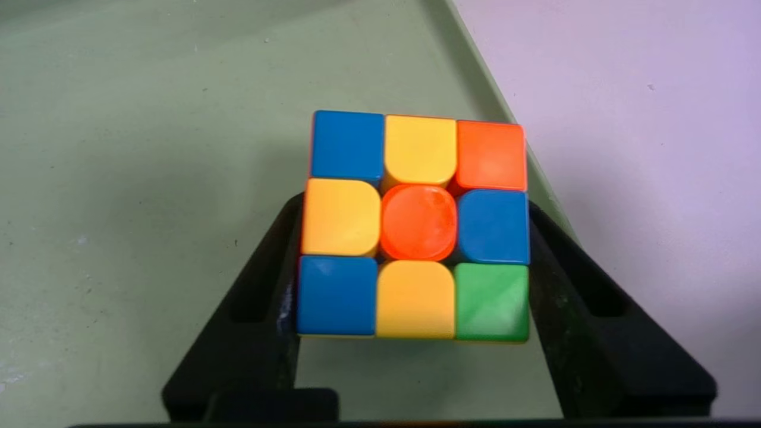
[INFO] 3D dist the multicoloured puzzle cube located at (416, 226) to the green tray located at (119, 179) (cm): 11.8
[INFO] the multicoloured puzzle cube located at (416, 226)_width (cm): 5.9
